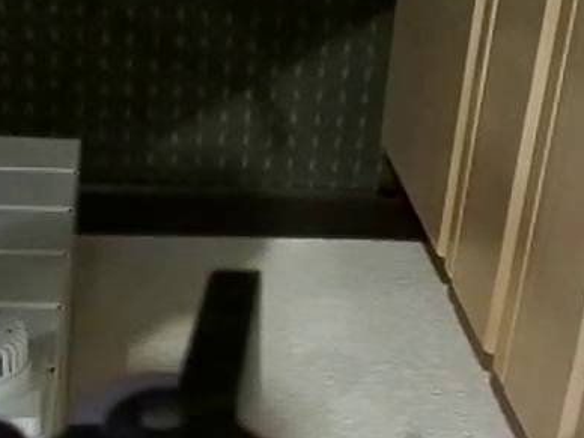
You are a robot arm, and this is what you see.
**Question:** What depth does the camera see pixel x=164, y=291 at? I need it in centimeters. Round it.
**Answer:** 108 centimeters from the camera.

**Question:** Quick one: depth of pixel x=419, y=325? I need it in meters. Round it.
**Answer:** Its depth is about 1.06 meters.

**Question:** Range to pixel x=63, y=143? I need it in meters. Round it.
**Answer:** That's 1.03 meters.

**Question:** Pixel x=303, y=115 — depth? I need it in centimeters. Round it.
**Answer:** 123 centimeters.

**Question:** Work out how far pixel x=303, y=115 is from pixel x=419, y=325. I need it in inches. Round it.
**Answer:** About 12 inches apart.

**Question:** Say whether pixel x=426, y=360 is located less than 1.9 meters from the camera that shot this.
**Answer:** yes

